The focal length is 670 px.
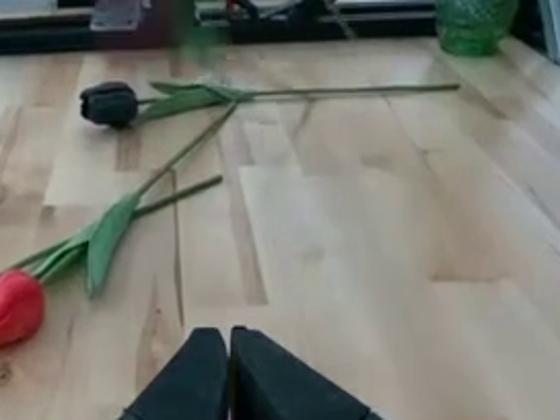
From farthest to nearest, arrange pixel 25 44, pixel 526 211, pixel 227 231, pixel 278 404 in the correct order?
1. pixel 25 44
2. pixel 526 211
3. pixel 227 231
4. pixel 278 404

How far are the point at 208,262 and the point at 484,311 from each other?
145 mm

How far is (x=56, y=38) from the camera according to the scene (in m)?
0.693

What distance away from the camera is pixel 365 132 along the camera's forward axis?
1.764ft

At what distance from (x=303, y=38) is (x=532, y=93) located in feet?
0.791

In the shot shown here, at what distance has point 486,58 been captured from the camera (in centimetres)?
70.0

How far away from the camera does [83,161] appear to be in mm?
476

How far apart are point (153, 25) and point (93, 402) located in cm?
50.8

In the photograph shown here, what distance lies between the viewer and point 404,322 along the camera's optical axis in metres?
0.342

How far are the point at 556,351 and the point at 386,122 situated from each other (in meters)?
0.266

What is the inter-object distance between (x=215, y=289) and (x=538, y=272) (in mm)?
174

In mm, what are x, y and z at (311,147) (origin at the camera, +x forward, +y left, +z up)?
(512, -21, 46)

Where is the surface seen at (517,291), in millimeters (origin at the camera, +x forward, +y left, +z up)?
(369, -121, -43)

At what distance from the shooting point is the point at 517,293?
0.369 metres

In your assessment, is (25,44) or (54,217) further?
(25,44)

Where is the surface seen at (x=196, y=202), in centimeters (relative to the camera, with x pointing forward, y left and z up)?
(43.3, 5.5, 0.5)

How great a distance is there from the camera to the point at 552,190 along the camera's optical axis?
0.469 metres

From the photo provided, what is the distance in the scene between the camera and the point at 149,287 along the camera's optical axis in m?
0.351

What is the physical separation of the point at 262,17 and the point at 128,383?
53.1 centimetres

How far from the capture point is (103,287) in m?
0.349

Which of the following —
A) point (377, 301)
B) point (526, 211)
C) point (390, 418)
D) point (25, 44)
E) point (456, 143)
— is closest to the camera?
point (390, 418)

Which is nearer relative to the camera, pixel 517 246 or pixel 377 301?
pixel 377 301
